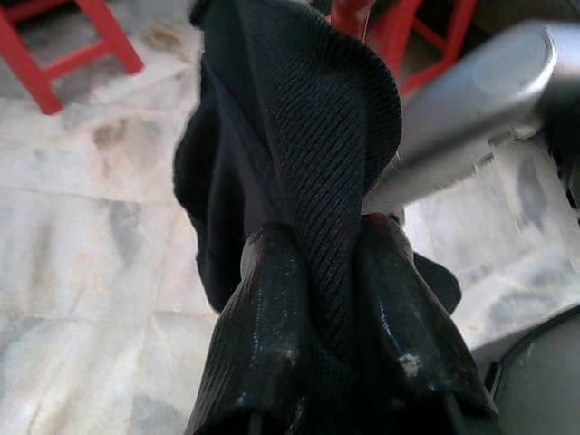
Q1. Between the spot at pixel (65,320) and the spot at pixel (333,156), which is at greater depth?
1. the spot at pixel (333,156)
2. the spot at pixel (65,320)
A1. 2

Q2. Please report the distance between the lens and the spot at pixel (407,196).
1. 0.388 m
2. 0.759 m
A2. 1

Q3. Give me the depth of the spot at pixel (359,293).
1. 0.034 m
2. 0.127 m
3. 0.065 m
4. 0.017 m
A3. 3

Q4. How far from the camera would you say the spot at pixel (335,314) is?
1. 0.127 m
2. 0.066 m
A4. 2

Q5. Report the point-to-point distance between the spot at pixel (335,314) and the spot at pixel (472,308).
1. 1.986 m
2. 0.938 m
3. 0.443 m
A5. 2

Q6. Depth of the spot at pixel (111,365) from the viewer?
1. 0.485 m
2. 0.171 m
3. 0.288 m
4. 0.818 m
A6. 4

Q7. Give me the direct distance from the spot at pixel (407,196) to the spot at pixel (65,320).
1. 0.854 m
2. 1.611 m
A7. 1

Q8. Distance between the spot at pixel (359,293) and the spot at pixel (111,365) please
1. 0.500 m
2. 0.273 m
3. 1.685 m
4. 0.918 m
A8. 4

